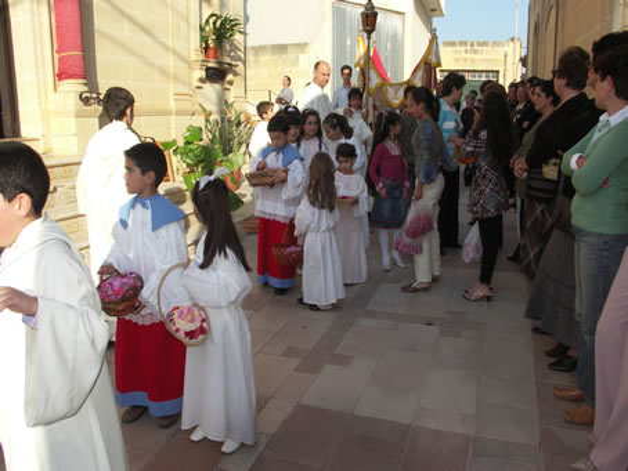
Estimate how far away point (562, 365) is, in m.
4.113
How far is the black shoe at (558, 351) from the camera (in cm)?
428.1
